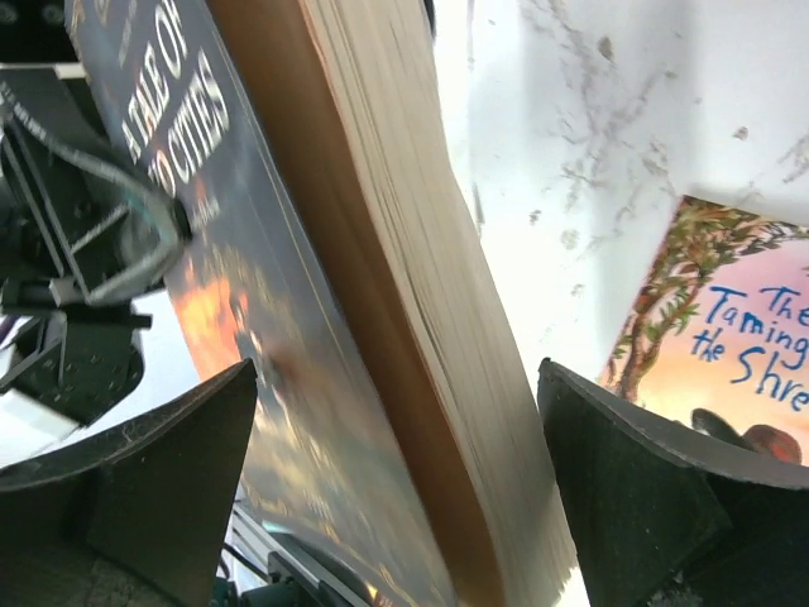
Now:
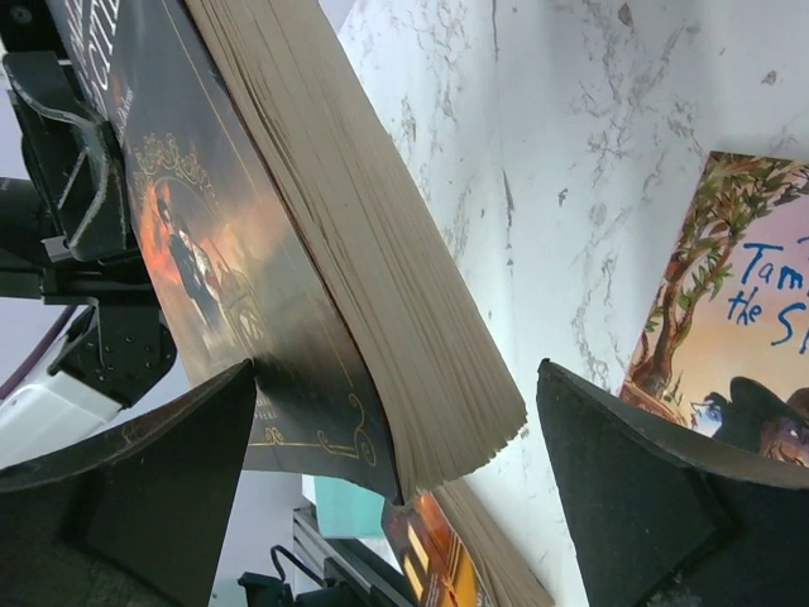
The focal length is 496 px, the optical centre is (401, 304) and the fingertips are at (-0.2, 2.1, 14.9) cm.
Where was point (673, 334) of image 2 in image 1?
[639, 363]
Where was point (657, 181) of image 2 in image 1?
[630, 215]
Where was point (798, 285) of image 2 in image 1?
[758, 330]
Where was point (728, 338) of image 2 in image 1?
[692, 372]
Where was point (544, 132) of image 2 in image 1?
[518, 150]
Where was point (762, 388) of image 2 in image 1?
[721, 421]
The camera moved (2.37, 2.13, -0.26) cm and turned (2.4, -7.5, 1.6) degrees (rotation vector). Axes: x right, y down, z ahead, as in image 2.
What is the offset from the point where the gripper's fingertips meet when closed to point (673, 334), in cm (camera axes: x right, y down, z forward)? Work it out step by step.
Match in image 1: (639, 363)
Lens distortion: small
Corrected for the turn = (639, 363) rotated by (-2.4, 7.5, -1.6) degrees = (729, 381)
Disparity in x = 729 − 673 = 56 px
Pixels from centre = 729 − 401 = 328 px
Depth = (focal length × move right − pixels from centre × move ahead) / disparity = (496 × 2.37 − 328 × (-0.26)) / 56 = (1175.52 − (-85.28)) / 56 = 1260.8 / 56 = 22.5 cm
Right of the camera = (x − centre x) × depth / focal length = (673 − 401) × 22.5 / 496 = 12.3 cm
Down from the camera = (y − centre y) × depth / focal length = (334 − 304) × 22.5 / 496 = 1.4 cm
From the fingertips = (right, down, depth) − fingertips = (12.3, 1.4, 22.5) − (-0.2, 2.1, 14.9) = (12.5, -0.7, 7.6) cm
If I closed now, would that point be between the fingertips? no
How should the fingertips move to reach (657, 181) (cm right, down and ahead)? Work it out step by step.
Match in image 1: (630, 215)
Lens distortion: small
Corrected for the turn = (630, 215) rotated by (-2.4, 7.5, -1.6) degrees = (710, 223)
Disparity in x = 710 − 657 = 53 px
Pixels from centre = 710 − 401 = 309 px
Depth = (focal length × move right − pixels from centre × move ahead) / disparity = (496 × 2.37 − 309 × (-0.26)) / 53 = (1175.52 − (-80.34)) / 53 = 1255.86 / 53 = 23.7 cm
Right of the camera ≈ 12.3 cm
Down from the camera ≈ -6.0 cm
From the fingertips = (right, down, depth) − fingertips = (12.3, -6.0, 23.7) − (-0.2, 2.1, 14.9) = (12.5, -8.1, 8.8) cm
If I closed now, would that point be between the fingertips? no
